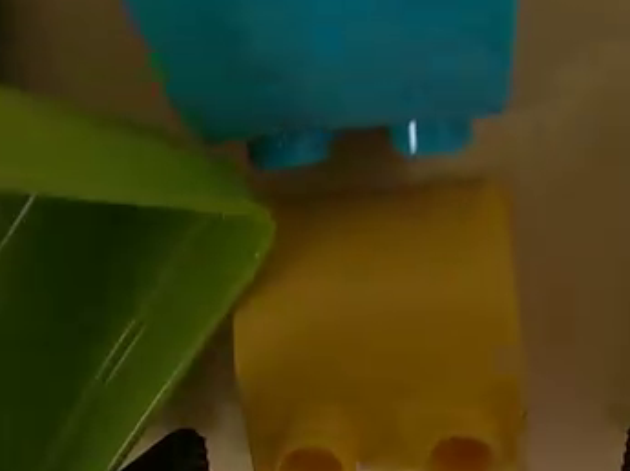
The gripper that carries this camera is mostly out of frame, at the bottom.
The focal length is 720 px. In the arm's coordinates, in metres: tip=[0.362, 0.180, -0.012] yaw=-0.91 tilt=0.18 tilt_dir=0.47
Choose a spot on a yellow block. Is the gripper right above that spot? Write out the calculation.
Yellow block: pixel (388, 345)
Where the gripper would land: (419, 464)
Offset right in the picture ≈ -0.004 m
Offset up in the picture ≈ 0.024 m
Picture right, in the arm's axes = (cos(yaw), sin(yaw)) = (cos(-0.91), sin(-0.91)) = (0.614, -0.790)
Picture up, in the arm's axes = (-sin(yaw), cos(yaw)) = (0.790, 0.614)
Move = offset right · picture right + offset up · picture up = -0.004 · (0.614, -0.790) + 0.024 · (0.790, 0.614) = (0.017, 0.018) m
Target = tip + move = (0.362, 0.180) + (0.017, 0.018) = (0.379, 0.198) m
Length of the move = √(0.017² + 0.018²) = 0.025 m
Lined up (within 0.02 m)? 0.025 ≥ 0.02, so no
